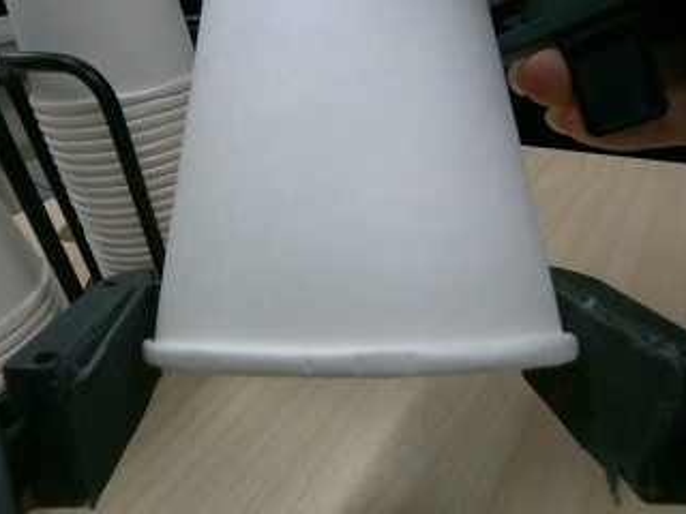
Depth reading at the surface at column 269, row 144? 7 centimetres.
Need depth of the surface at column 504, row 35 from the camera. 13 centimetres.
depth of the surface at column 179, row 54 18 centimetres.
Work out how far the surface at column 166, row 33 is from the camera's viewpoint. 18 centimetres.
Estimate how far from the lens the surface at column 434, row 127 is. 7 centimetres.
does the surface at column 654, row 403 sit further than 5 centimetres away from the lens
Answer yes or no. Yes.
